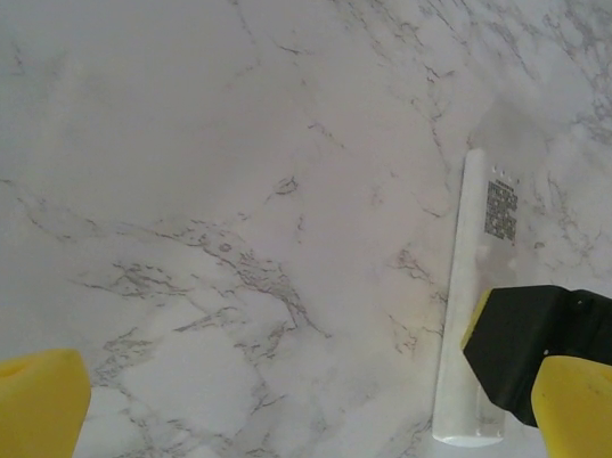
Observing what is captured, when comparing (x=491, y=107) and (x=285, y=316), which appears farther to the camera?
(x=491, y=107)

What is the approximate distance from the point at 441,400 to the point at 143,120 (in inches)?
8.57

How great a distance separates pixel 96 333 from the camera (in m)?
0.168

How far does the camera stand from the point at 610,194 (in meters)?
0.415

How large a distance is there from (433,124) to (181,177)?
0.555 ft

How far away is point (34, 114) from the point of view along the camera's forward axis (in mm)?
164

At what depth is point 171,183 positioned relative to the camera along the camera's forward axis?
0.189 m

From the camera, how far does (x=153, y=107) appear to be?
188 millimetres

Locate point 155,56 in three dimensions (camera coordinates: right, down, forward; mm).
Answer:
(-64, -73, 190)

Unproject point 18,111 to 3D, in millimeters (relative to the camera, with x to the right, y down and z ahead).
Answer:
(-104, -43, 161)

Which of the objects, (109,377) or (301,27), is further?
(301,27)

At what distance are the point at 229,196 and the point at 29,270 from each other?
0.084 m

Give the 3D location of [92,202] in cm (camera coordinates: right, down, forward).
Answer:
(-8.2, -1.0, 17.2)

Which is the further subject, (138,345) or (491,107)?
(491,107)

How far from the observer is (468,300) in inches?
10.32

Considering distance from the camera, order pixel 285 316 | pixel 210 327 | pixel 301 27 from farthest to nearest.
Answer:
pixel 301 27
pixel 285 316
pixel 210 327

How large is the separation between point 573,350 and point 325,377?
11.2cm

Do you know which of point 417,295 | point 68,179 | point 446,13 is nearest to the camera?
point 68,179

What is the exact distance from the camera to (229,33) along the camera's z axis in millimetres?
211

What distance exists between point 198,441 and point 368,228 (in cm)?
13.5

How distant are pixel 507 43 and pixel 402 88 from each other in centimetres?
13.0

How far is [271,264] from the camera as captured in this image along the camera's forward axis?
212 mm

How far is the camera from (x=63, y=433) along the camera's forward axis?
87mm
